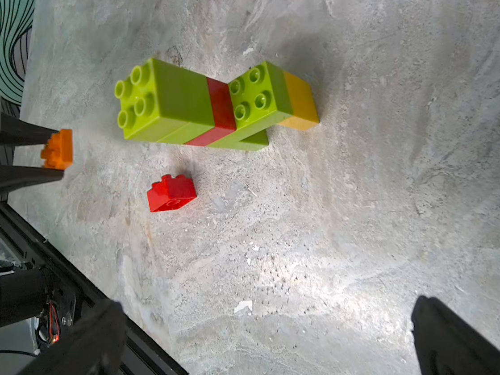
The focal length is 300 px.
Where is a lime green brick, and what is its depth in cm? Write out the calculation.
Location: (166, 108)
Edge pixels: (121, 105), (209, 96)
Apparent size = √((209 - 121)² + (105 - 96)²) = 88 px
Actual size ≈ 4.8 cm
Depth = focal length × actual size / apparent size = 300 × 4.8 / 88 = 16.4 cm
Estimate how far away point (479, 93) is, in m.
0.166
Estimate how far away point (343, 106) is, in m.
0.210
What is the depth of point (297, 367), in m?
0.220
